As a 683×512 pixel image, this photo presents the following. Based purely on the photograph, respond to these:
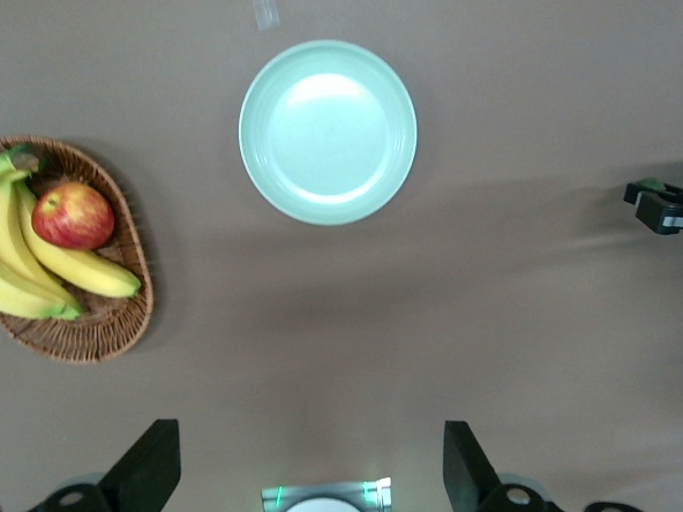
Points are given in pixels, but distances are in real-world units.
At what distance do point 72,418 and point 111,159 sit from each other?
0.37 meters

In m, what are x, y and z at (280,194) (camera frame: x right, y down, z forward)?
(-0.070, -0.072, 0.520)

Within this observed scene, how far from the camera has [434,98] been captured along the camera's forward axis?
0.51m

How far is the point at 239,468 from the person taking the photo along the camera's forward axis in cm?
65.4

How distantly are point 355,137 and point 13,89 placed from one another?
0.39 metres

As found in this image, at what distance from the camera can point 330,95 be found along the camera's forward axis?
0.50 meters

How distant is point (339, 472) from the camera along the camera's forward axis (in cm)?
66.0

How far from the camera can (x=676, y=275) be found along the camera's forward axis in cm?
58.1

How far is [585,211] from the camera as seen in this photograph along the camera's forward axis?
55.3 centimetres

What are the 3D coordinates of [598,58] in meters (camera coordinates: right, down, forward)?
(0.290, -0.224, 0.503)

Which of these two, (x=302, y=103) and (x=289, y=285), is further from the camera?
(x=289, y=285)

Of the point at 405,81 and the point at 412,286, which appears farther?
the point at 412,286

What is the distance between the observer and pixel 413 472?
663mm

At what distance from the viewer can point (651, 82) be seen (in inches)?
20.13

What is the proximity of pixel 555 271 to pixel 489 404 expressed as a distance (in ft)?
0.69

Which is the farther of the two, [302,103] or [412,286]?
[412,286]

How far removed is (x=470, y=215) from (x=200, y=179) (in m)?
0.33

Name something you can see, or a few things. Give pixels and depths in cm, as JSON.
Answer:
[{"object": "pale mint-green plate", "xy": [328, 130], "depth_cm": 51.3}, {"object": "brown wicker basket", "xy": [113, 314], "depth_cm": 56.8}]
